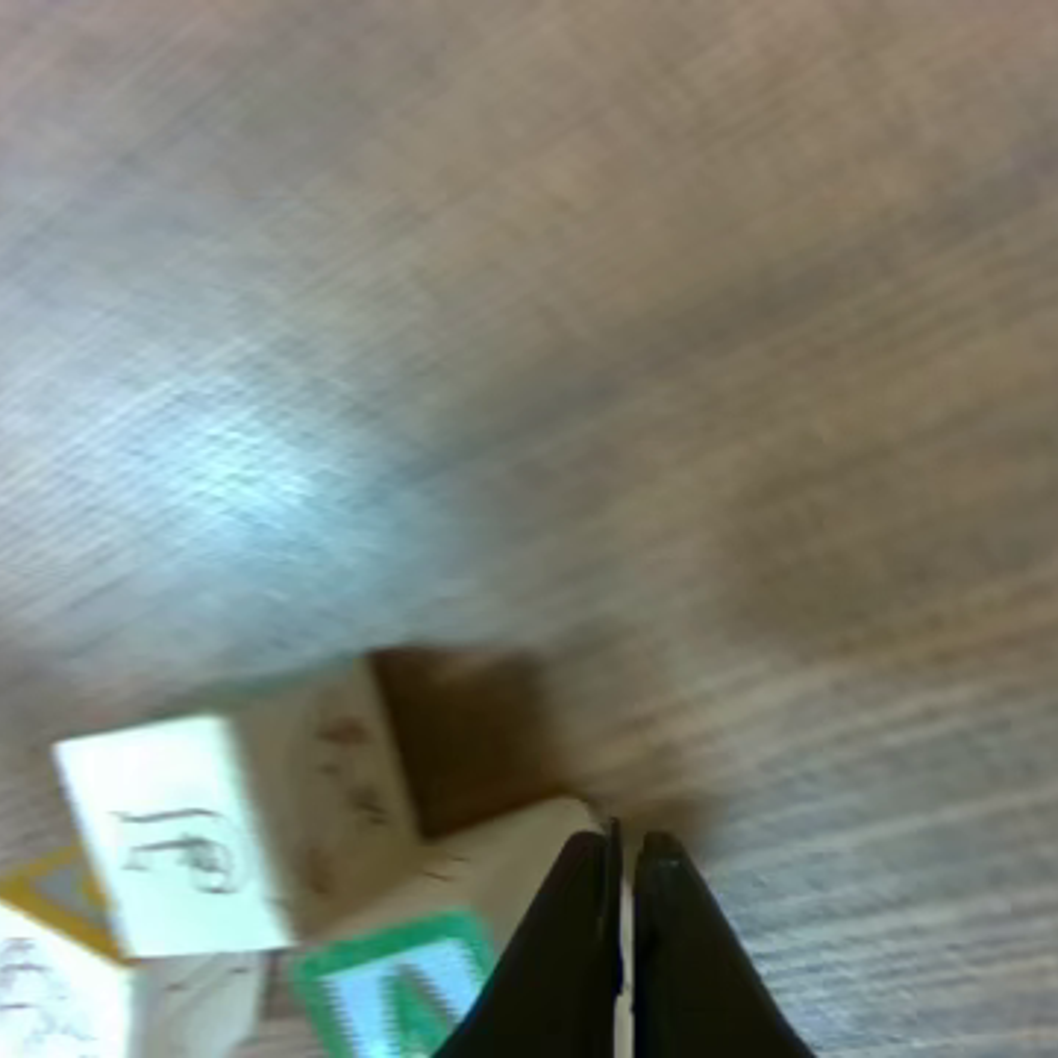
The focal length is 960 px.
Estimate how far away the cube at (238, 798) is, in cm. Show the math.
Actual size ≈ 3.1 cm
Edge pixels: (211, 702), (281, 948)
Size in pixels = sqrt((281 - 211)^2 + (948 - 702)^2) = 256 px
Distance = focal length * actual size / size in pixels = 960 * 3.1 / 256 = 11.6 cm
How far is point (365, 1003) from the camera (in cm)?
10.9
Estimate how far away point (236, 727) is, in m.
0.113
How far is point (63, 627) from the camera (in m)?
0.162
